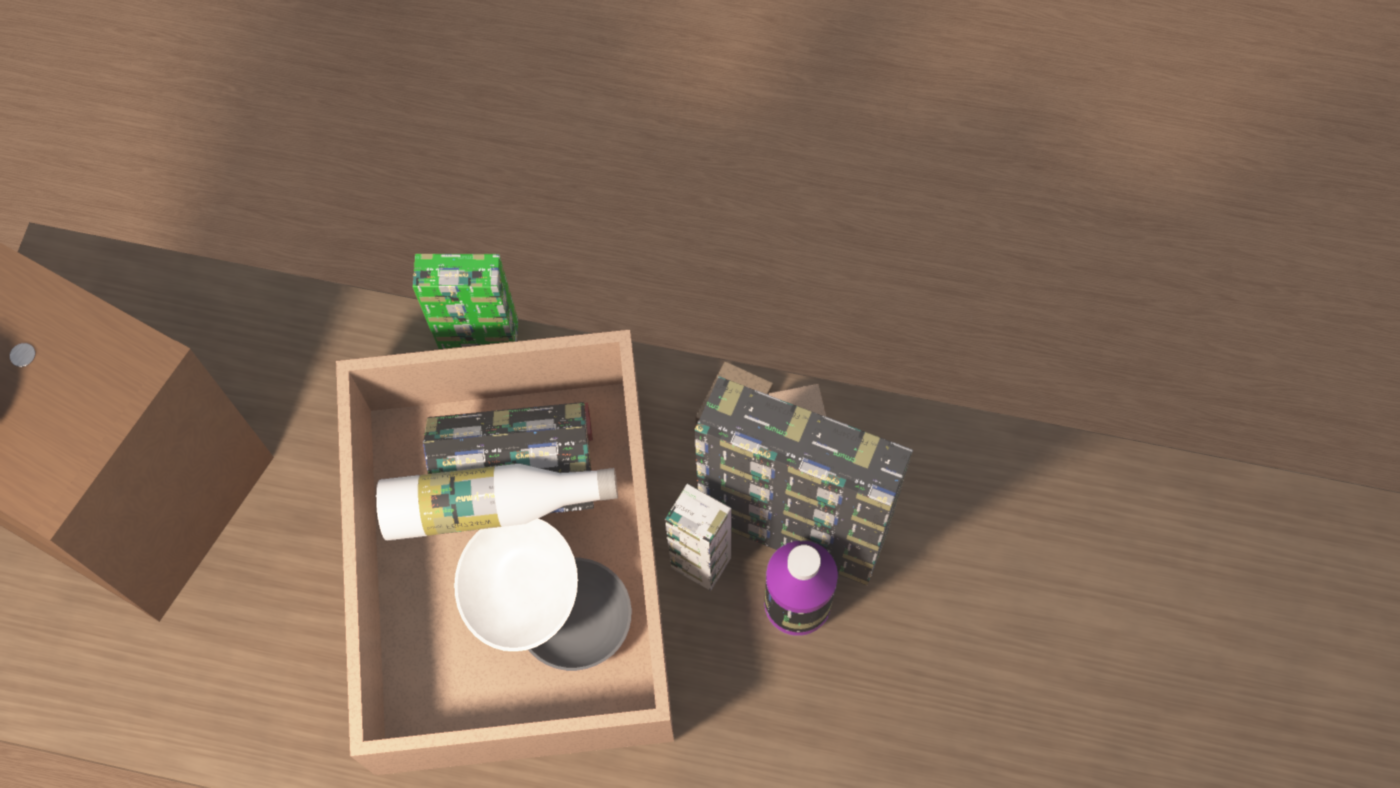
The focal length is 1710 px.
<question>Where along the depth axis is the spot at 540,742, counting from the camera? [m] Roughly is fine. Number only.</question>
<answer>1.6</answer>
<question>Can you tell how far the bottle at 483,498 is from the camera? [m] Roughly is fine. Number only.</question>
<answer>1.7</answer>
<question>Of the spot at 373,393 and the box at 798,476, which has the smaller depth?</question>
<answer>box at 798,476</answer>
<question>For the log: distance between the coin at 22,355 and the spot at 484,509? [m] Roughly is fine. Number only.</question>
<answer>0.4</answer>
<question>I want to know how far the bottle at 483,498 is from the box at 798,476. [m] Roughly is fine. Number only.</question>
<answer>0.3</answer>
